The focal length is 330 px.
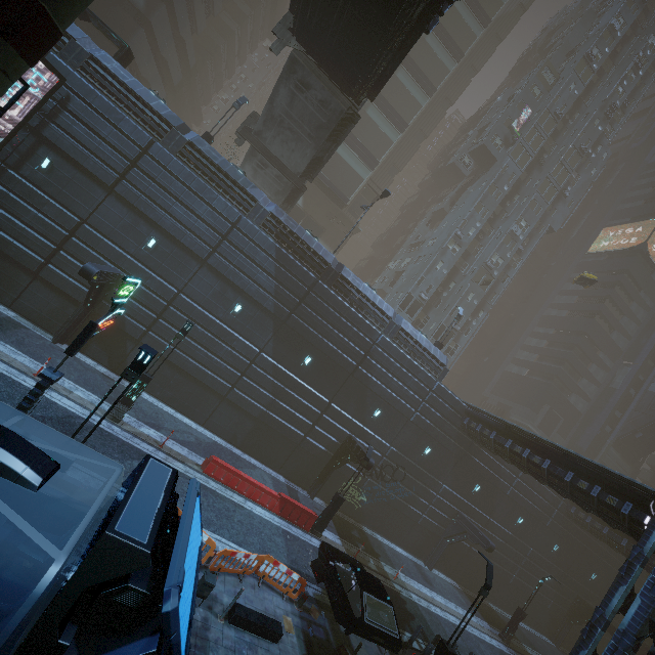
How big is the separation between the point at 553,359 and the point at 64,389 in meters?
59.1

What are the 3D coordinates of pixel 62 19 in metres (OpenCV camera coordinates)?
(-6.08, -7.06, 7.52)

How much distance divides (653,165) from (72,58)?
8477 cm

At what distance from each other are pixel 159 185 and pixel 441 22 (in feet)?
141

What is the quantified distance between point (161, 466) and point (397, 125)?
44.6 meters

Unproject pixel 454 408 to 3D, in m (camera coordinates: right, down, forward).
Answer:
(9.92, 6.34, 25.50)

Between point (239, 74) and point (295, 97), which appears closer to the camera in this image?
point (295, 97)

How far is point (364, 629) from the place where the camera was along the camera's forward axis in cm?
1047

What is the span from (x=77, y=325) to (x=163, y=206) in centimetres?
809

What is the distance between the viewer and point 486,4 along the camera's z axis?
41281 mm

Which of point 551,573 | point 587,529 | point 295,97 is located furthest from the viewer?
point 551,573

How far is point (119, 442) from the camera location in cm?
1370

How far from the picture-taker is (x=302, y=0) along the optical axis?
14.9 metres

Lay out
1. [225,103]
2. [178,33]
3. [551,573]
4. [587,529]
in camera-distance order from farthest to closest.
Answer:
1. [225,103]
2. [178,33]
3. [551,573]
4. [587,529]

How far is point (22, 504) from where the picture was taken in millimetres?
5262

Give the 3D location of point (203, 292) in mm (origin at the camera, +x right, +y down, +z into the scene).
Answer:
(-7540, -2141, 19859)

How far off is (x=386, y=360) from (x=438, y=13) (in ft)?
59.5

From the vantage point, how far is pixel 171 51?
34.6 m

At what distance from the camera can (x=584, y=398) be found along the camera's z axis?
5006 centimetres

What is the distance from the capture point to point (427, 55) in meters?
39.8

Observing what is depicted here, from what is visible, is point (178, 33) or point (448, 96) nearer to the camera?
point (178, 33)

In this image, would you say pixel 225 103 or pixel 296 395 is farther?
pixel 225 103

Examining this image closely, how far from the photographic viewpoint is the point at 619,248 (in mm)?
53375
